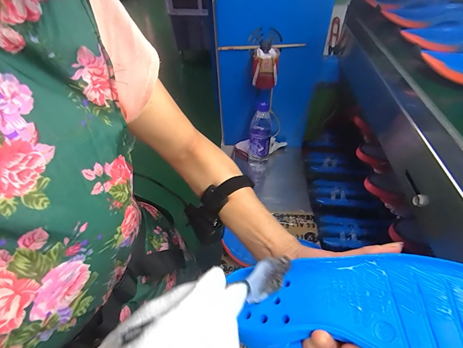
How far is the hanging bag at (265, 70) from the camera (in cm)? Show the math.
Opposite edges: (272, 46), (269, 89)
True size ≈ 11.2 cm
Apparent size = sqrt((272 - 269)^2 + (89 - 46)^2) = 43 px
Focal length ≈ 260 px
Distance = focal length * true size / apparent size = 260 * 11.2 / 43 = 67.7 cm
